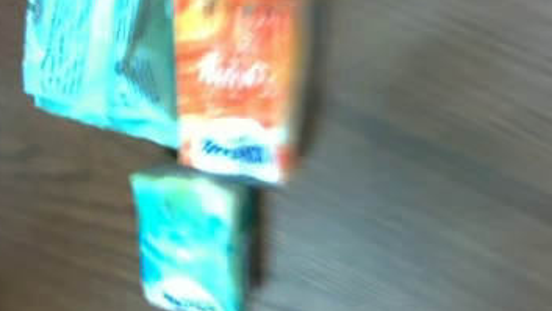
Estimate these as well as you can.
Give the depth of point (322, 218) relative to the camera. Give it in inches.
Roughly 9.2 inches from the viewpoint.
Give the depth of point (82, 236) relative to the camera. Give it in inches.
Roughly 11.5 inches from the viewpoint.
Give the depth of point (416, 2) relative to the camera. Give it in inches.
Roughly 7.5 inches from the viewpoint.
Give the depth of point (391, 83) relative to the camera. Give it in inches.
Roughly 8.0 inches from the viewpoint.
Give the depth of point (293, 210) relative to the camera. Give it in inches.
Roughly 9.3 inches from the viewpoint.
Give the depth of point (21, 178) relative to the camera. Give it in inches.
Roughly 11.5 inches from the viewpoint.
